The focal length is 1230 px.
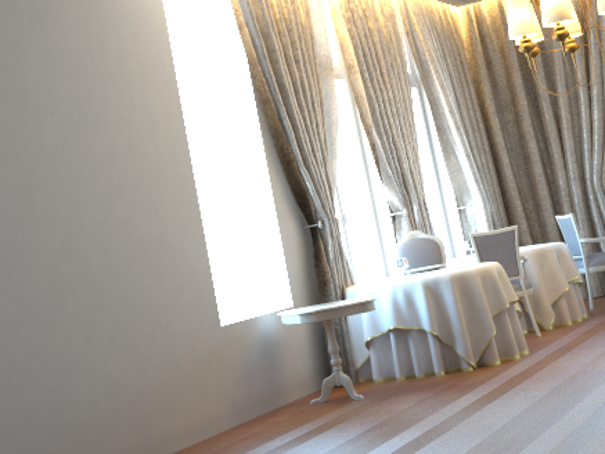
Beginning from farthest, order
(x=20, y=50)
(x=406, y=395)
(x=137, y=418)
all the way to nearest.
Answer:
(x=406, y=395) → (x=137, y=418) → (x=20, y=50)

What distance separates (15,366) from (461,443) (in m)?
2.66

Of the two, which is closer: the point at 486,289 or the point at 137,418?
the point at 137,418

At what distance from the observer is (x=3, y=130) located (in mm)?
7621

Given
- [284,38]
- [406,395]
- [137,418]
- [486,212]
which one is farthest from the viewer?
[486,212]

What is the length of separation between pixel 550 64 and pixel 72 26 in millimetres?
9427

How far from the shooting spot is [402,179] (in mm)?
13620

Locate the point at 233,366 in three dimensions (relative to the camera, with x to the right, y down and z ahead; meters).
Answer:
(-0.55, 1.09, 9.85)

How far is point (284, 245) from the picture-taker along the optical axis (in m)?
11.1

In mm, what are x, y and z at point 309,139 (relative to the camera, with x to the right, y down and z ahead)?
(63, -819, 11533)

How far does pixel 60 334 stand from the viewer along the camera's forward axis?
25.7ft

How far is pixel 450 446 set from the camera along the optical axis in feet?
24.4

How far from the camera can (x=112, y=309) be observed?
843 cm

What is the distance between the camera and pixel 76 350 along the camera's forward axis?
797 centimetres

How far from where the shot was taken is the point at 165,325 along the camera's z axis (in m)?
9.02

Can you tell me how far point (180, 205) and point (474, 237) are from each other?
162 inches

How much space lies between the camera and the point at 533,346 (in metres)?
11.9

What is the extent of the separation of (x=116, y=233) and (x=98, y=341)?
2.71 ft

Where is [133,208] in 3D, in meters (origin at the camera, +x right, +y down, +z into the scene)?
(-1.22, -0.13, 8.88)

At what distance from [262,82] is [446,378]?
9.80 ft

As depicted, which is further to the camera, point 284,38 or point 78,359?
point 284,38

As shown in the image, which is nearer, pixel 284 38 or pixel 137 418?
pixel 137 418

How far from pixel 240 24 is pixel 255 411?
134 inches
